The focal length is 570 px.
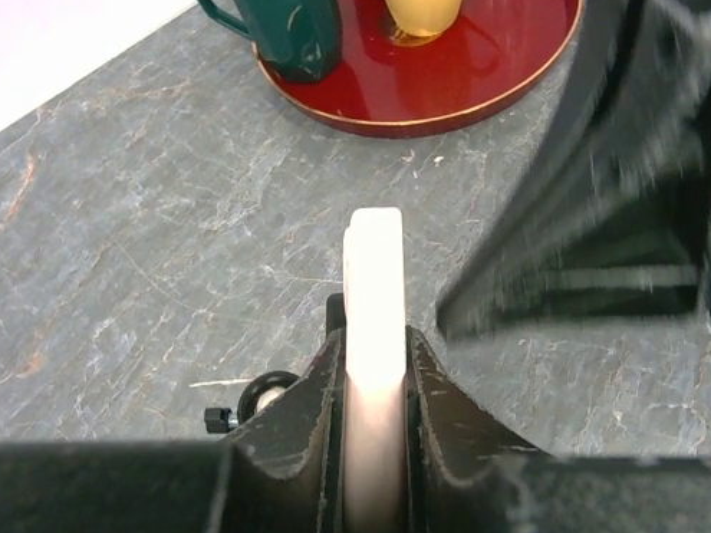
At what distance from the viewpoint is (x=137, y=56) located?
59.4 centimetres

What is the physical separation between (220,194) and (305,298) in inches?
5.12

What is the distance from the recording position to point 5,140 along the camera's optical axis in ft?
1.871

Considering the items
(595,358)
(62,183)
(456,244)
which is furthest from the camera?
(62,183)

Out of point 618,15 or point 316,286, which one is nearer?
point 618,15

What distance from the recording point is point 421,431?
89 millimetres

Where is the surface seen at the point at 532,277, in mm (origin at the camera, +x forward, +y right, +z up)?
(166, 53, -3)

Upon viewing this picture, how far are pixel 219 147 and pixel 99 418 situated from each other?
0.802 ft

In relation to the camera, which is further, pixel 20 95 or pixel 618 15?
pixel 20 95

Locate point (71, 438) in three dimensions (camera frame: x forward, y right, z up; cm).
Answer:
(40.2, -19.9, -12.1)

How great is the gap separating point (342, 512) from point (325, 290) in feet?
1.054

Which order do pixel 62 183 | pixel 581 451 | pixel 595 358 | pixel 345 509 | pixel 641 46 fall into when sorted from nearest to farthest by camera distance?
pixel 345 509, pixel 641 46, pixel 581 451, pixel 595 358, pixel 62 183

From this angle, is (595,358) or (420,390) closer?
(420,390)

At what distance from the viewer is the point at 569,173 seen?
0.492 ft

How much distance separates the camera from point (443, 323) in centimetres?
18.7

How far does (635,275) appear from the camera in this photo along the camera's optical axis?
6.42 inches

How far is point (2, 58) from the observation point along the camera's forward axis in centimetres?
56.9

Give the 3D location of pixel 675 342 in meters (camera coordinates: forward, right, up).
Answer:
(0.347, 0.205, -0.049)

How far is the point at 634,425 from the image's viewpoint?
1.081 ft

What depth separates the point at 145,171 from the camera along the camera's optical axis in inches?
20.14

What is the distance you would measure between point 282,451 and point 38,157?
57.1 cm

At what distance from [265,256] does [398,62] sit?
219 mm

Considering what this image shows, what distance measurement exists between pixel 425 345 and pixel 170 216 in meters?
0.396
